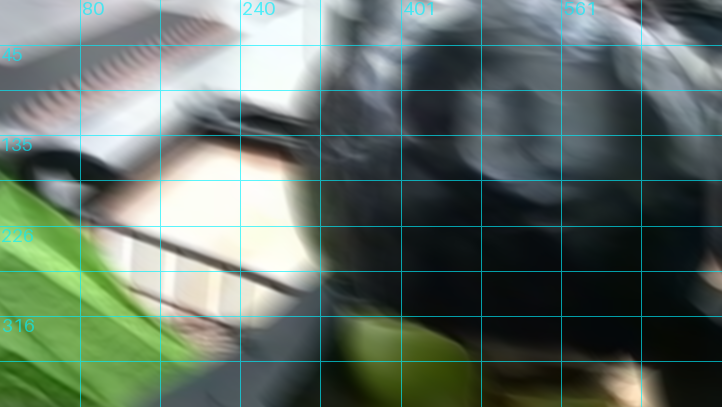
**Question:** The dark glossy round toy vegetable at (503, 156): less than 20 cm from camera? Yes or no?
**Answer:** yes

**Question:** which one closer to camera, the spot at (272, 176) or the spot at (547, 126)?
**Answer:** Comparing how far the spot at (272, 176) and the spot at (547, 126) are from the camera, the nearer is the spot at (547, 126).

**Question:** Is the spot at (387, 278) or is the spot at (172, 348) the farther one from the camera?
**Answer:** Comparing how far the spot at (387, 278) and the spot at (172, 348) are from the camera, the farther is the spot at (172, 348).

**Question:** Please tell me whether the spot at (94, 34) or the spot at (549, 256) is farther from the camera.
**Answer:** Of the spot at (94, 34) and the spot at (549, 256), the one farther from the camera is the spot at (94, 34).

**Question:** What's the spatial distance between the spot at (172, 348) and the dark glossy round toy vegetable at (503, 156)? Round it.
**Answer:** Between the spot at (172, 348) and the dark glossy round toy vegetable at (503, 156), the distance is 29 cm.

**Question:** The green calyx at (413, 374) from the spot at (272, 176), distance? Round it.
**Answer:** The segment joining the green calyx at (413, 374) and the spot at (272, 176) has a length of 62 cm.

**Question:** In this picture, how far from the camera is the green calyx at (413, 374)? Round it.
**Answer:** The range from the camera to the green calyx at (413, 374) is 8 cm.

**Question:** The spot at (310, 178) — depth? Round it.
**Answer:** The depth of the spot at (310, 178) is 10 cm.

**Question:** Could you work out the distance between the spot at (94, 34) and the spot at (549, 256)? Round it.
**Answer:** The distance separating the spot at (94, 34) and the spot at (549, 256) is roughly 374 cm.

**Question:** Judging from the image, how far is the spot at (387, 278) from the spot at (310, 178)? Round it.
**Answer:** A string stretched from the spot at (387, 278) to the spot at (310, 178) would measure 2 cm.

